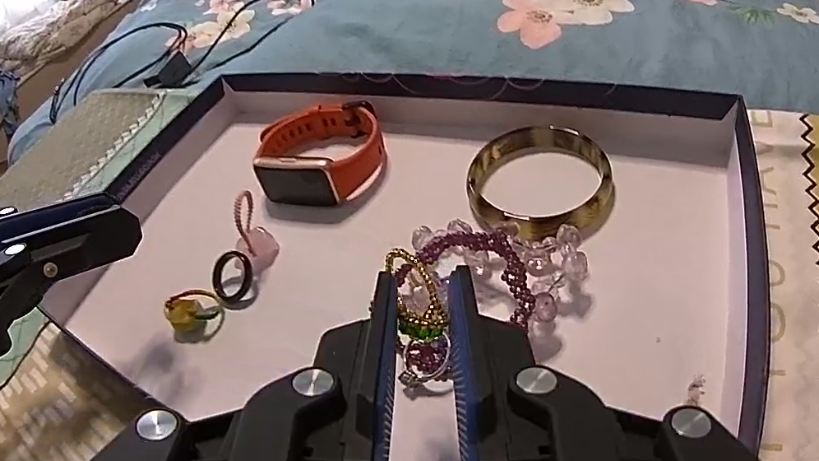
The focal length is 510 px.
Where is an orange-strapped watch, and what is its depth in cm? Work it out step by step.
Pixel: (294, 181)
Edges: (257, 178), (381, 137)
Apparent size = sqrt((381 - 257)**2 + (178 - 137)**2) = 131 px
Physical size ~ 6.2 cm
Depth = focal length * physical size / apparent size = 510 * 6.2 / 131 = 24.1 cm
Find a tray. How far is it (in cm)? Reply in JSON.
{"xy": [669, 311], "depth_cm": 15.2}
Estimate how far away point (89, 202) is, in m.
0.17
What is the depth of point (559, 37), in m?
0.42
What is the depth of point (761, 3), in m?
0.45
